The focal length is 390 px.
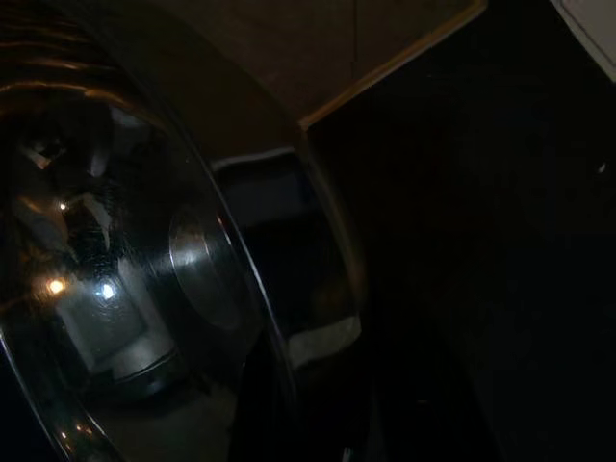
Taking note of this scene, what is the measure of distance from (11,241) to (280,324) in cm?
16.6

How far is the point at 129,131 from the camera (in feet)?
0.441

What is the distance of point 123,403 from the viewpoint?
0.582 feet

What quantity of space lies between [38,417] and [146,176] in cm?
12.2

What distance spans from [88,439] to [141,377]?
3.9 cm

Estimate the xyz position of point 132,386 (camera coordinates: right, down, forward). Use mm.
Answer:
(-80, 74, 176)

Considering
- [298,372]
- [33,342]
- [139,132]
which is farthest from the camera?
[33,342]

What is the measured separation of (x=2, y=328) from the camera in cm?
17.0

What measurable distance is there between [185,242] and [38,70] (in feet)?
0.243

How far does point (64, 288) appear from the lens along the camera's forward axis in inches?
7.11

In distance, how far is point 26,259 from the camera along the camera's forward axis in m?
0.176

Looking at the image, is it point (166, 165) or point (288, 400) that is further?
point (166, 165)

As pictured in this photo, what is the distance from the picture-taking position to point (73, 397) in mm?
181

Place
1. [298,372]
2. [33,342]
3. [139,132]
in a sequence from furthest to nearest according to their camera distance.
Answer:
[33,342] → [139,132] → [298,372]

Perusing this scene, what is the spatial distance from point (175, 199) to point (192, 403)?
0.289 feet

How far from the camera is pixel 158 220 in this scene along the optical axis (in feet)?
0.511

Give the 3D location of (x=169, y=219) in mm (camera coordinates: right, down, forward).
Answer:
(-54, -2, 153)

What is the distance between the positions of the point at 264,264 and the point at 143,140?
0.096m

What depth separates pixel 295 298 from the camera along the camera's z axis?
0.212 ft

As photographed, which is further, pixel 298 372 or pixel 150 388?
pixel 150 388

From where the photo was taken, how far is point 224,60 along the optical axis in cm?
7.8

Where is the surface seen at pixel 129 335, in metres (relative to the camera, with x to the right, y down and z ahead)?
(-0.081, 0.050, 0.175)

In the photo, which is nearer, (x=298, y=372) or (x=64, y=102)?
(x=298, y=372)
